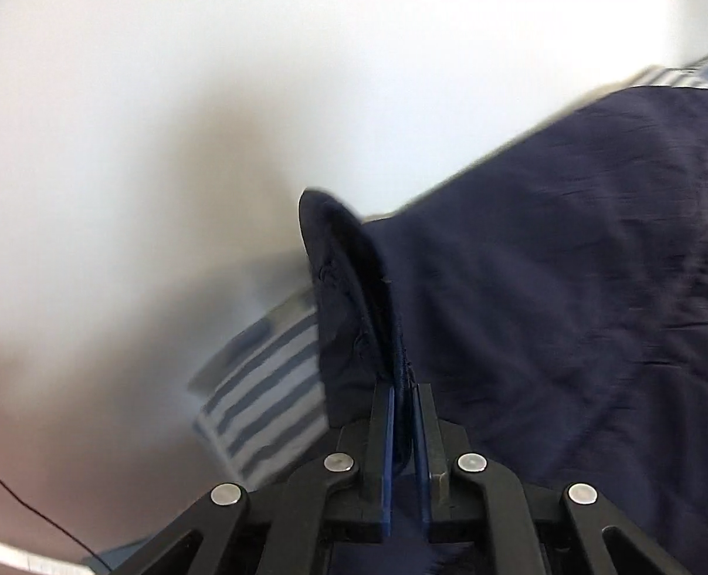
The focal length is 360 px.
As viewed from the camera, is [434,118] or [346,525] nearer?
[346,525]

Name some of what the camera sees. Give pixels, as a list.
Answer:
- sleeve cuff (346, 294)

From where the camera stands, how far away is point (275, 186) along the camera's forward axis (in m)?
0.30

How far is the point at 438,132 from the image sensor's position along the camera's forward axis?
327 mm

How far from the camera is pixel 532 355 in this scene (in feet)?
0.61

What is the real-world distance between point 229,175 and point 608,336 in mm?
299

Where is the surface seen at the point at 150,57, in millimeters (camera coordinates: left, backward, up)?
(148, -185, 160)

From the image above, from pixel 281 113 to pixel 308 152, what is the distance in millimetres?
44

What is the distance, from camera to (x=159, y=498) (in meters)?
0.41

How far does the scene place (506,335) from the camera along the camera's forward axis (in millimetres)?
199

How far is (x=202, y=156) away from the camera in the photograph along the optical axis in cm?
25.4

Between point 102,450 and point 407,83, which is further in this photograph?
point 102,450

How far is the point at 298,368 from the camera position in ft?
0.86

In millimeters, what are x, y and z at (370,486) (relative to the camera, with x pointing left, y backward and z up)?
(-3, -70, -43)

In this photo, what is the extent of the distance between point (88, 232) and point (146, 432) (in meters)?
0.29

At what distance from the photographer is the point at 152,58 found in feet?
0.61

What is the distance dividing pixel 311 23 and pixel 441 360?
0.26 metres
